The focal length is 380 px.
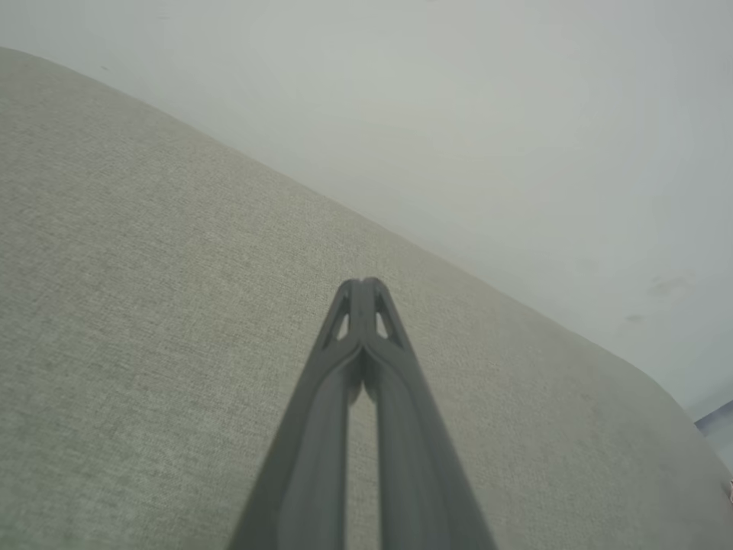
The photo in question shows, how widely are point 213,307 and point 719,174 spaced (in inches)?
33.43

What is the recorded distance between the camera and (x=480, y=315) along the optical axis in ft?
1.371

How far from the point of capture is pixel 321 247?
1.155 ft

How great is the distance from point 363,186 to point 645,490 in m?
0.547

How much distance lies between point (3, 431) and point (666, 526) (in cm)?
46.7

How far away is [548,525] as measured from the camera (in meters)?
0.250

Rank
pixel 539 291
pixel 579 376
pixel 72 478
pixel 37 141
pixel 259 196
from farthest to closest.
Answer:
pixel 539 291, pixel 579 376, pixel 259 196, pixel 37 141, pixel 72 478

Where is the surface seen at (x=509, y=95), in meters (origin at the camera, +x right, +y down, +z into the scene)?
(0.224, -0.282, 0.567)

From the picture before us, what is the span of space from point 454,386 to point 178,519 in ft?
0.678

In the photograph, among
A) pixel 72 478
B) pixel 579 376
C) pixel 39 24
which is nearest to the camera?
pixel 72 478

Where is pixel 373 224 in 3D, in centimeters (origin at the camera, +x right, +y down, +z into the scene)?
(0.9, -6.4, 45.7)

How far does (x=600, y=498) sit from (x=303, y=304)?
0.928 feet

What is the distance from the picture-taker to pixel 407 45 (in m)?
0.534

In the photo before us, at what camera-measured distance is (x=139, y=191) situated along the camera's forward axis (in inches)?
10.97

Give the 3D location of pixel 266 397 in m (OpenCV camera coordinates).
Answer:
(-0.055, 0.068, 0.212)

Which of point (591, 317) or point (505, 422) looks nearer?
point (505, 422)

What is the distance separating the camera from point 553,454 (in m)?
0.303

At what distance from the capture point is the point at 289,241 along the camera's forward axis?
33.0 centimetres

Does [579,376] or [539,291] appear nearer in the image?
[579,376]

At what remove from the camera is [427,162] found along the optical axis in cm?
62.8

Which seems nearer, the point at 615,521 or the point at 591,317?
the point at 615,521

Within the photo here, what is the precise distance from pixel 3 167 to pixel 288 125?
426mm

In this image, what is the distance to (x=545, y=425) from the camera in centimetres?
32.5
